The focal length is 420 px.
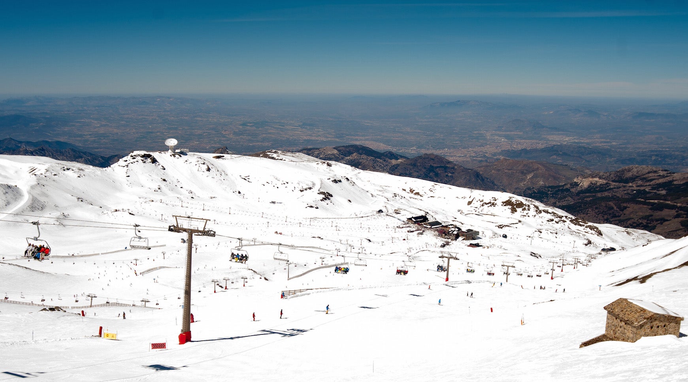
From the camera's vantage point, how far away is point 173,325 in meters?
34.7

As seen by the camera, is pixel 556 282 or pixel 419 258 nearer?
pixel 556 282

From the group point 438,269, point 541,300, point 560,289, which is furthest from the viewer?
point 438,269

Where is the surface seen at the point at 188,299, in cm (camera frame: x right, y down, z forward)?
(-1085, 759, 2958)

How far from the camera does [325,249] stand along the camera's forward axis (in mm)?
79562

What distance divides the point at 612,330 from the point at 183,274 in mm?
46335

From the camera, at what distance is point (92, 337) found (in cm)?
3044

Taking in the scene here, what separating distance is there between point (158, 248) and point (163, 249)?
877mm

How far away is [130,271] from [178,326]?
75.3ft

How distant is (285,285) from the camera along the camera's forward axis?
5431cm

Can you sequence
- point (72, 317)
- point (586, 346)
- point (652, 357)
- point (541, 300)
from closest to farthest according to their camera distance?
point (652, 357) < point (586, 346) < point (72, 317) < point (541, 300)

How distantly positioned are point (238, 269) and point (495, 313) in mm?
34587

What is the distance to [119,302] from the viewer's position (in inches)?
1731

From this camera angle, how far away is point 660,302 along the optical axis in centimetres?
2684

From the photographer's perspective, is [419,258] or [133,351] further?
[419,258]

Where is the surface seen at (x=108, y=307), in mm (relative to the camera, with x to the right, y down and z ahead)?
(-23190, 11459, 41750)

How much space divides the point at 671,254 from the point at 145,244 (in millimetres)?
71851

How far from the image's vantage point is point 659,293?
99.3 ft

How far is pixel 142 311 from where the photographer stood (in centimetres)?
4075

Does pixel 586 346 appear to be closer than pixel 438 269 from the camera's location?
Yes

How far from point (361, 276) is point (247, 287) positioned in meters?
17.0

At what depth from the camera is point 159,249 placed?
6338 centimetres

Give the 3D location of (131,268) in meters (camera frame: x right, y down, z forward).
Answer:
(-26.90, 9.80, 53.56)
